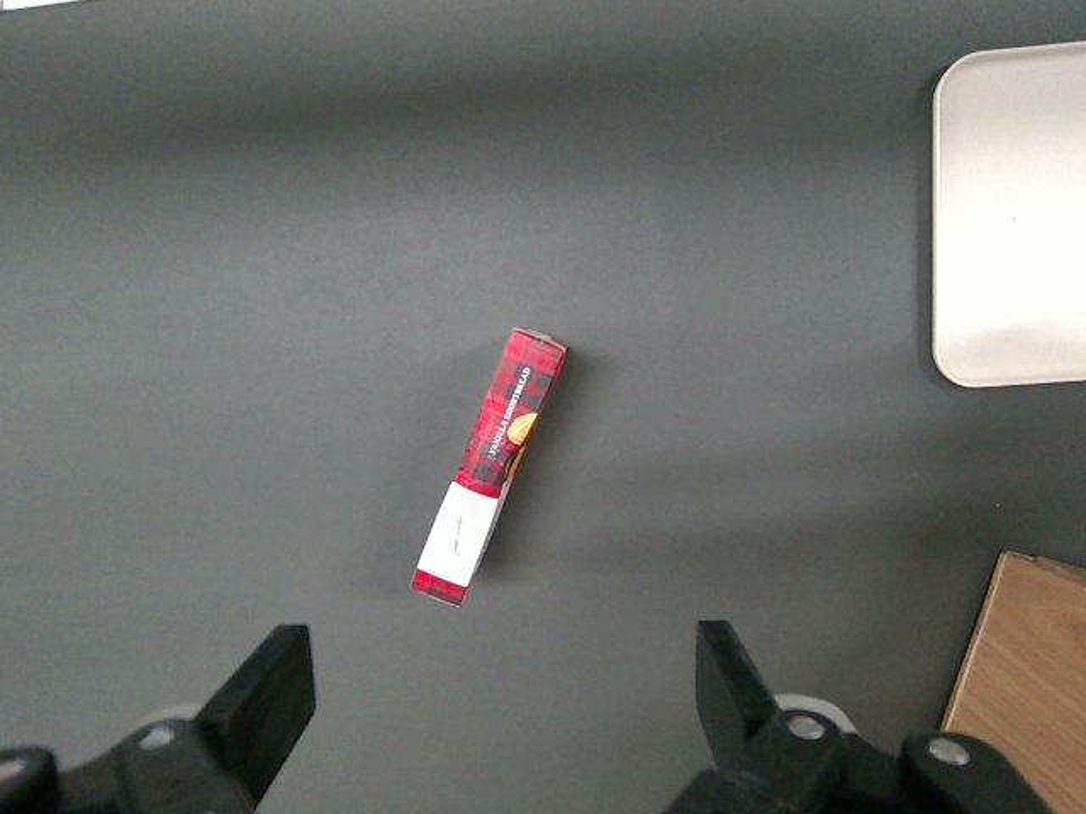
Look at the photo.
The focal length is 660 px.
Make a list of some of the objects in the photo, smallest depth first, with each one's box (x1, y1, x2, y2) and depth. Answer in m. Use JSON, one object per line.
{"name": "red plaid box", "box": [412, 329, 567, 605], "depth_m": 0.471}
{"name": "brown wooden box", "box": [943, 553, 1086, 814], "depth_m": 0.506}
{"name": "white plastic tray", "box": [933, 42, 1086, 387], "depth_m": 0.515}

